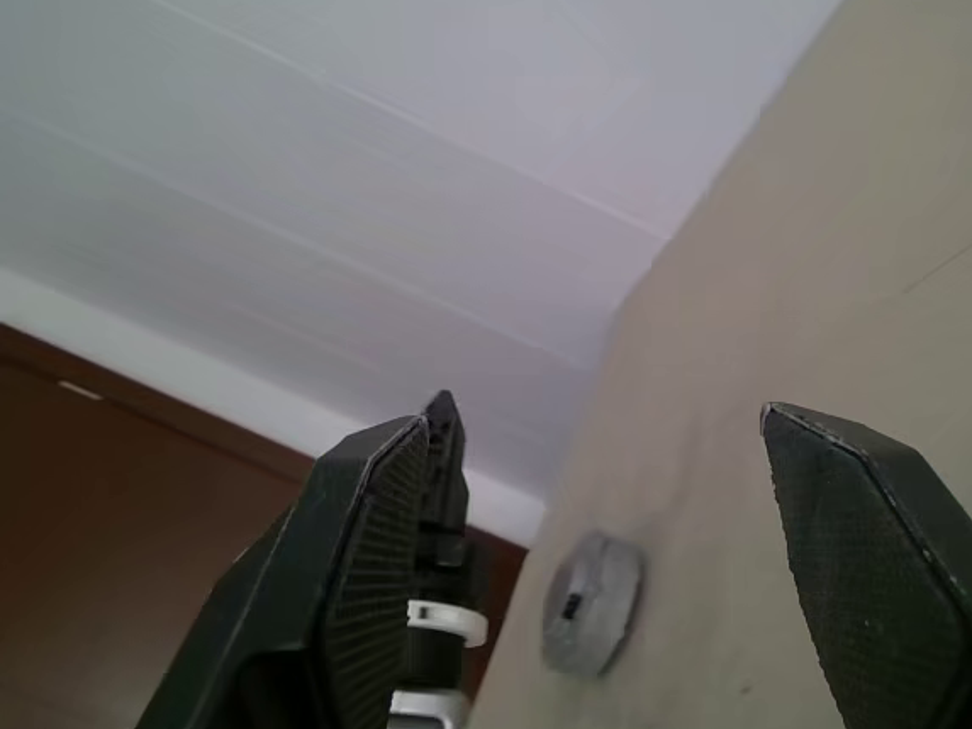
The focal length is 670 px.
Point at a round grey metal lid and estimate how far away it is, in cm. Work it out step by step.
Position in the image: (597, 582)
Opposite edges: (572, 674), (607, 536)
Size in pixels = sqrt((607 - 572)^2 + (674 - 536)^2) = 142 px
Actual size: about 8.5 cm
Depth = focal length * actual size / size in pixels = 670 * 8.5 / 142 = 40.1 cm
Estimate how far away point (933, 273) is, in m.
0.243
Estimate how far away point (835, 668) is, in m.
0.080
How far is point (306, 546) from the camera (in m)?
0.065
